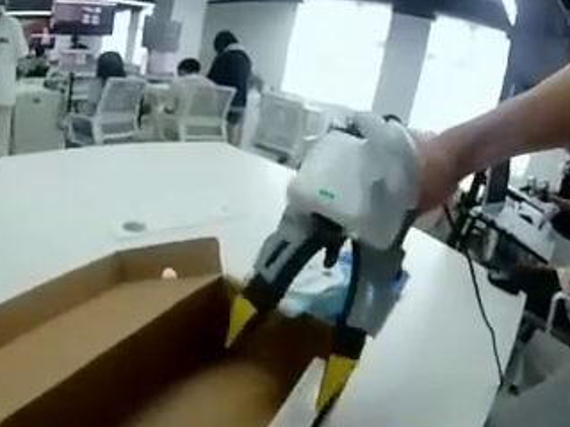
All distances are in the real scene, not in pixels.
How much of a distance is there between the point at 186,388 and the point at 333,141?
0.845 feet

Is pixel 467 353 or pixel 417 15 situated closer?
pixel 467 353

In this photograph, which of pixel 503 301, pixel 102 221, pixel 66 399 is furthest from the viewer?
pixel 503 301

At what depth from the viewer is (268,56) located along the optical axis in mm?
5972

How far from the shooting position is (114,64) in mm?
2546

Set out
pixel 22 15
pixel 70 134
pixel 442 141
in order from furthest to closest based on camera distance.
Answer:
pixel 22 15 > pixel 70 134 > pixel 442 141

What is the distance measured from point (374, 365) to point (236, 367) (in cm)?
17.8

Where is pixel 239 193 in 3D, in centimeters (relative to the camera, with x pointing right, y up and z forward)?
(-10.7, 5.0, 90.1)

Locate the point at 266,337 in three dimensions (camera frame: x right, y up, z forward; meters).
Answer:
(-0.017, -0.122, 0.361)

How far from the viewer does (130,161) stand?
97.5 cm

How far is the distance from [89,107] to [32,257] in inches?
108.51

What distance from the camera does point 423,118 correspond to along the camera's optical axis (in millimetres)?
4791

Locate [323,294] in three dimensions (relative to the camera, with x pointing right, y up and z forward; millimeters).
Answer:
(46, -93, 434)

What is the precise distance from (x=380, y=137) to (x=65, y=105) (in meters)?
3.361

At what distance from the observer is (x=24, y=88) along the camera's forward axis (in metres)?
2.558

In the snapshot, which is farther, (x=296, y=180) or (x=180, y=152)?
(x=180, y=152)

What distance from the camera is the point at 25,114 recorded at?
245.9 cm

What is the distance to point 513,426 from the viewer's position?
0.335 m

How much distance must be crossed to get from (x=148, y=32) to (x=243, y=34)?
3.110 m

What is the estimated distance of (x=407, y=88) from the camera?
4.842m

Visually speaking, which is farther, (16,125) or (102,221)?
(16,125)

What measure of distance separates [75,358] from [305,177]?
20.2 cm

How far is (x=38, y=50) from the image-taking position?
4347 mm
